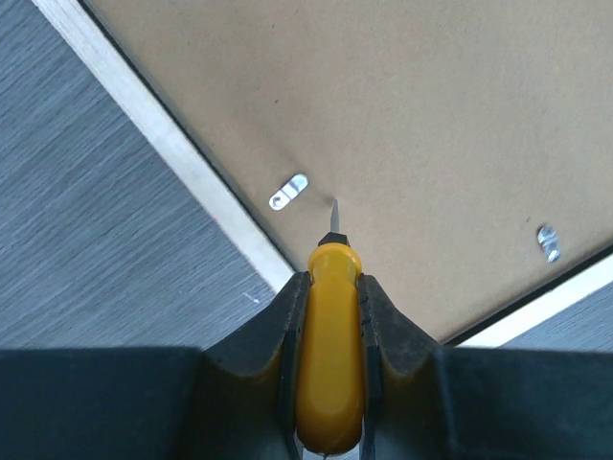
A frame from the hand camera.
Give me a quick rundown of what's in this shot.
A black gripper is holding a yellow-handled tool with a thin pointed metal tip over a flat brown board. The board has white edging and small silver metal tabs on it, and it sits on a grey, wood-grained surface.
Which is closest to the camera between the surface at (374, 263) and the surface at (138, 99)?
The surface at (138, 99).
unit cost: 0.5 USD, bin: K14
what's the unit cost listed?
The unit cost is 0.5 USD.
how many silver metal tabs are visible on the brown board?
Two silver metal tabs are visible.
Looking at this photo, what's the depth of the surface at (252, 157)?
0.209 m.
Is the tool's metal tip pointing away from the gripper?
Yes, the tip points away from the gripper.
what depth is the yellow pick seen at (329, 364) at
0.096 m.
